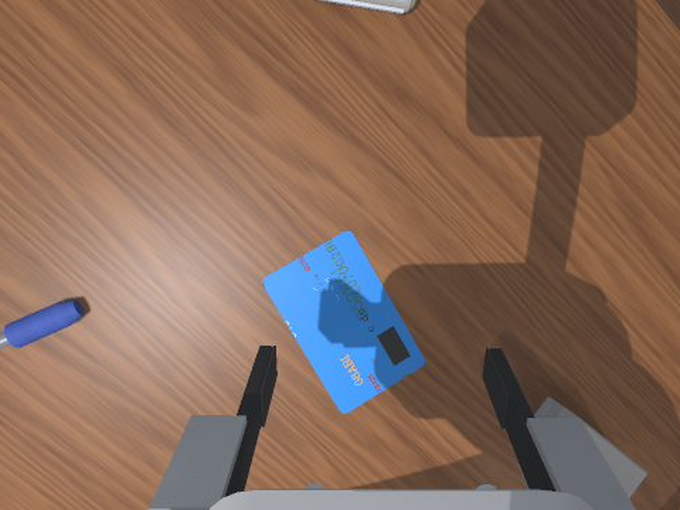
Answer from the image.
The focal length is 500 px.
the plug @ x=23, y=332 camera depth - 23.9 cm
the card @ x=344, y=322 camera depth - 26.5 cm
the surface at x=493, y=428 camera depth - 27.9 cm
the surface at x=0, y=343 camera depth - 24.2 cm
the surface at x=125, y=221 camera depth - 25.3 cm
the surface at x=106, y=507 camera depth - 26.1 cm
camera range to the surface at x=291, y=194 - 25.9 cm
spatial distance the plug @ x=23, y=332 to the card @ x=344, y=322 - 15.2 cm
